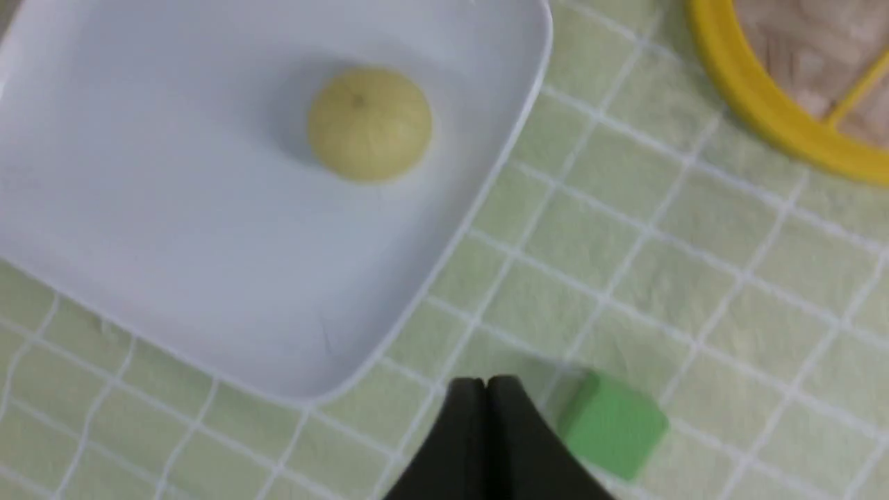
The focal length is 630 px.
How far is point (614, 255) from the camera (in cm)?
29.9
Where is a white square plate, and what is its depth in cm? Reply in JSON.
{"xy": [260, 262], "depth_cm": 31.2}
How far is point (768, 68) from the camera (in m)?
0.272
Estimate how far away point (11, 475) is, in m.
0.337
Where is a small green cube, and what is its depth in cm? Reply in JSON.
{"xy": [612, 426], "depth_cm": 27.0}
